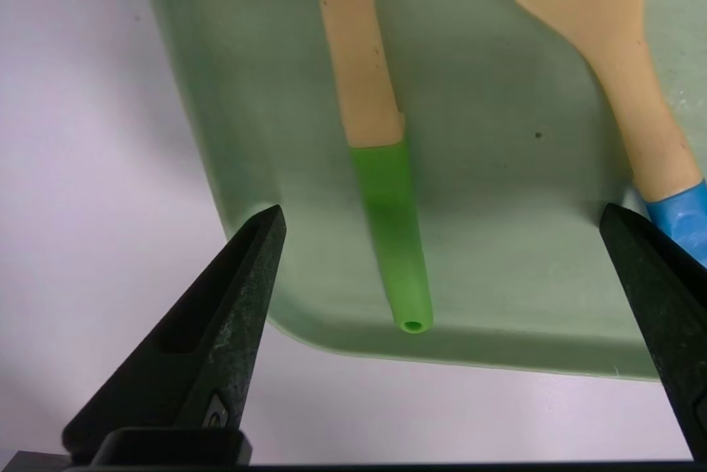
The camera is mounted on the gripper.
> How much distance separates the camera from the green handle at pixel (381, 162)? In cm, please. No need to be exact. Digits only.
11
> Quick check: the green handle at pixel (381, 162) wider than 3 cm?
No
